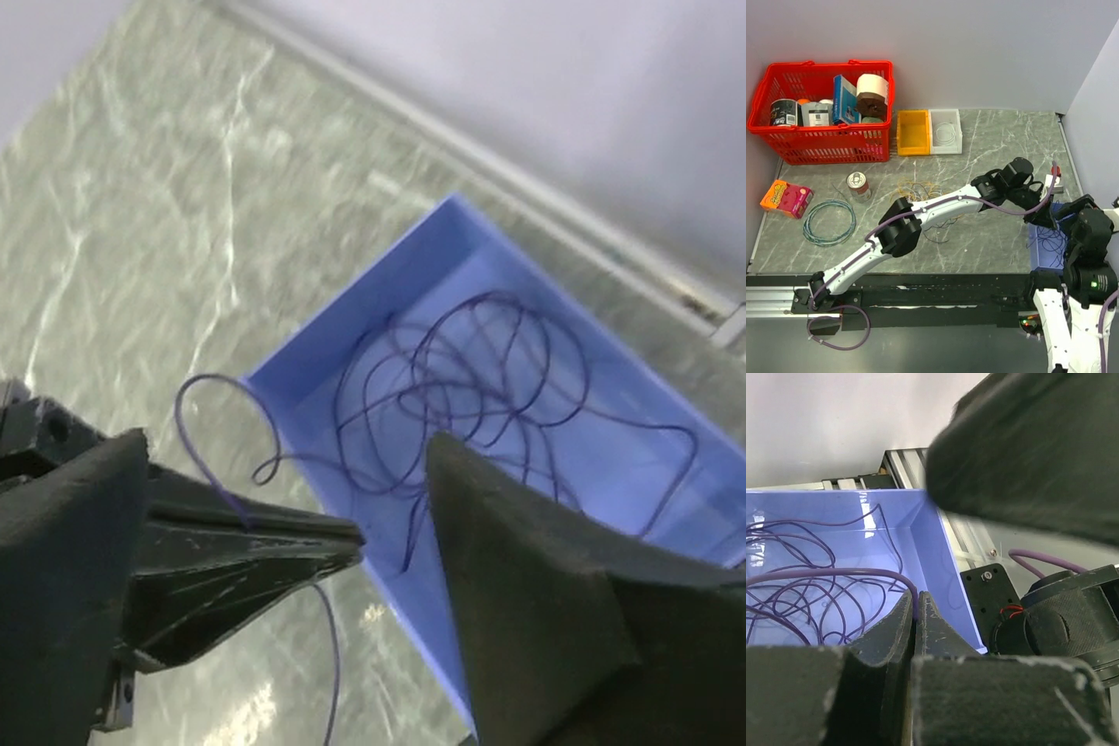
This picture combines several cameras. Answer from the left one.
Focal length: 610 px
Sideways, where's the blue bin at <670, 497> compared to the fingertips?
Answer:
right by 19.7 centimeters
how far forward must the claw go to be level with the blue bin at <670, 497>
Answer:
roughly 7.4 centimeters
